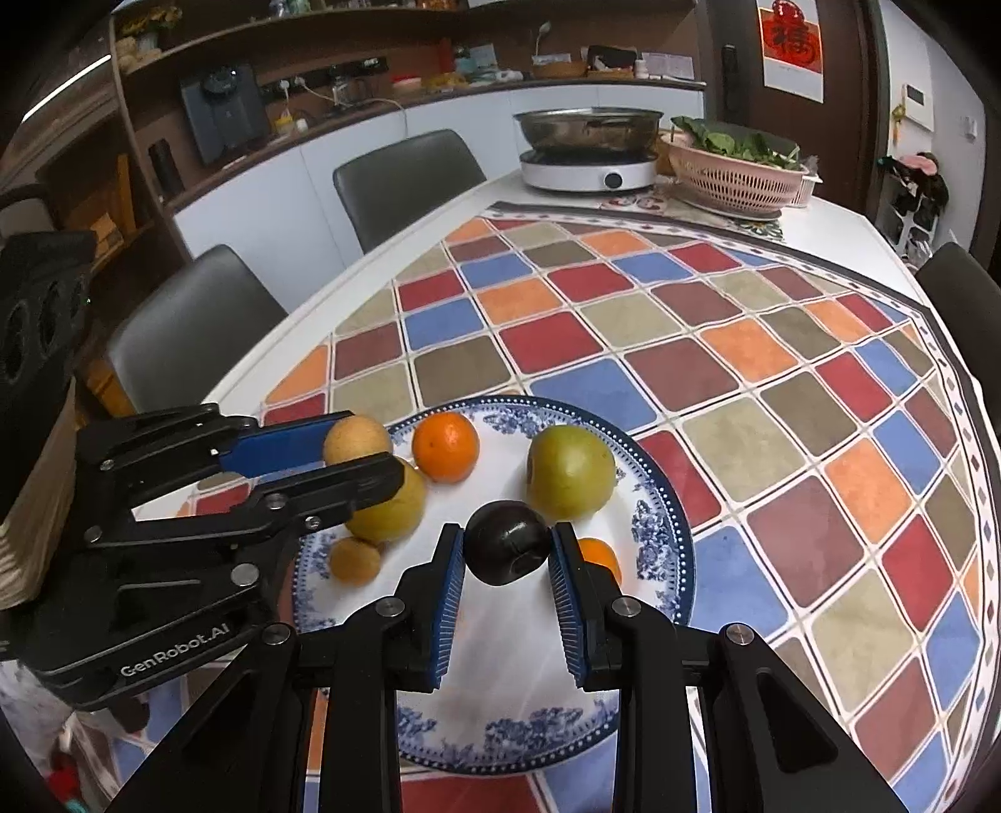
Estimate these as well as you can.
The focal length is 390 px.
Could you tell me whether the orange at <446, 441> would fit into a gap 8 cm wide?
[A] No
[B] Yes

[B] Yes

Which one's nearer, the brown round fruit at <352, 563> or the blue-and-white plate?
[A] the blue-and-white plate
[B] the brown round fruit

[A] the blue-and-white plate

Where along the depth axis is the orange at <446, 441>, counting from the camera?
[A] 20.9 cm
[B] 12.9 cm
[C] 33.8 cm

[A] 20.9 cm

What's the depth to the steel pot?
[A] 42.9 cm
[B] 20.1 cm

[A] 42.9 cm

